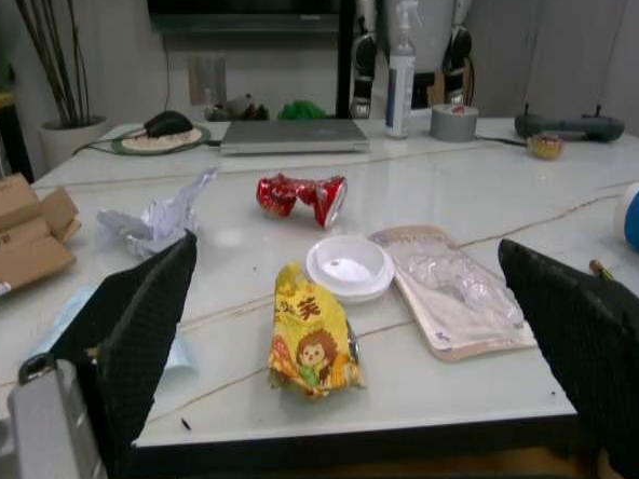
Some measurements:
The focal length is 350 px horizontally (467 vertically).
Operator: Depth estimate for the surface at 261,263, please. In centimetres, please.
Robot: I'd estimate 41.1 cm.
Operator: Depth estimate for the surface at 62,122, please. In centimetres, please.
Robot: I'd estimate 217.9 cm.
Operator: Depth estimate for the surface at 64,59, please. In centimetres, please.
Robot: I'd estimate 212.7 cm.
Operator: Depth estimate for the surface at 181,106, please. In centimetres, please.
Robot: I'd estimate 242.7 cm.
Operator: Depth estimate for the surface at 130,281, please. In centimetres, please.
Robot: I'd estimate 8.8 cm.
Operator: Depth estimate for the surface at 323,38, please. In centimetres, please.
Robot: I'd estimate 242.5 cm.
